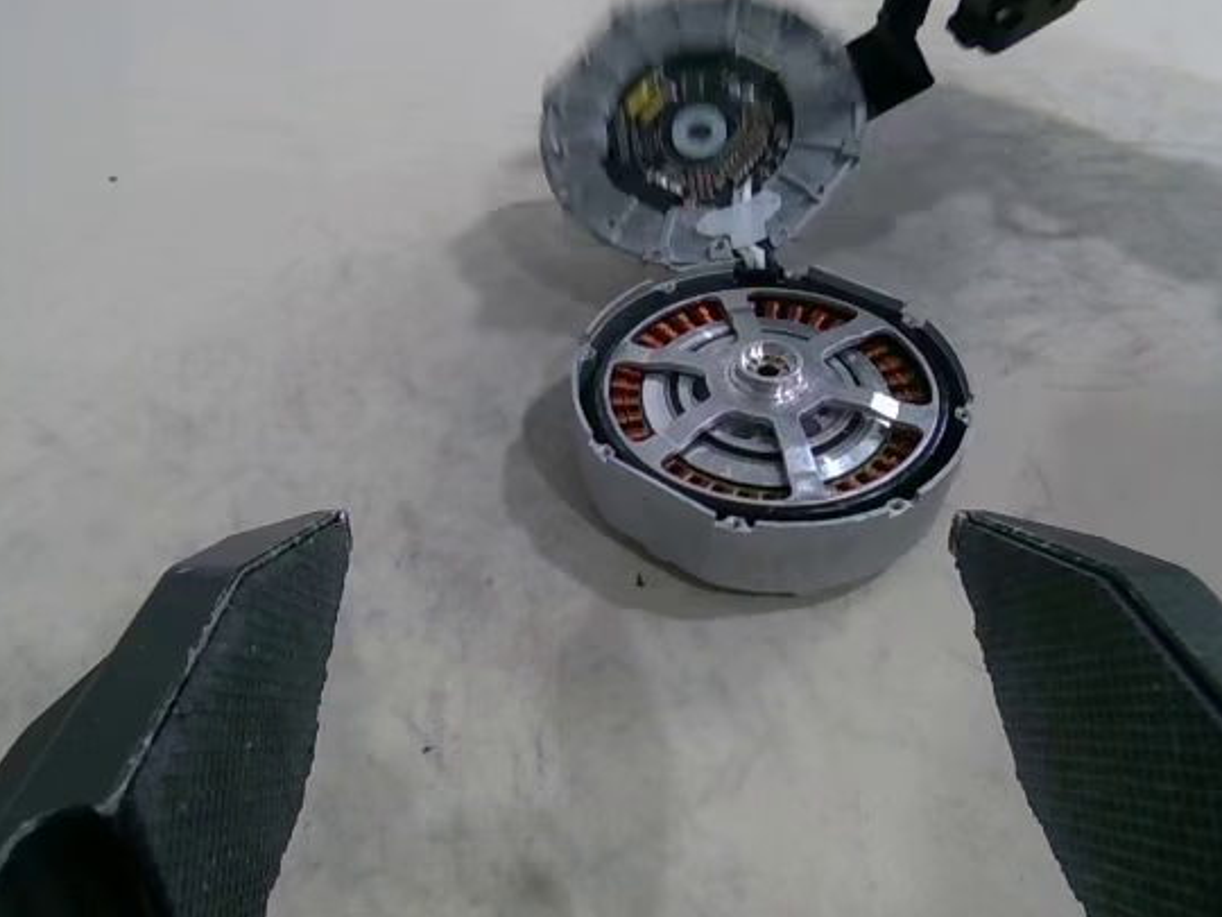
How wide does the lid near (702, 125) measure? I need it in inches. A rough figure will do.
3

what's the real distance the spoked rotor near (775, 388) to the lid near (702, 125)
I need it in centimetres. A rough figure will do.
9

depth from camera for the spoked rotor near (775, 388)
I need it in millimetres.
202

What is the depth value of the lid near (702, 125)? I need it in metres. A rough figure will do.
0.24

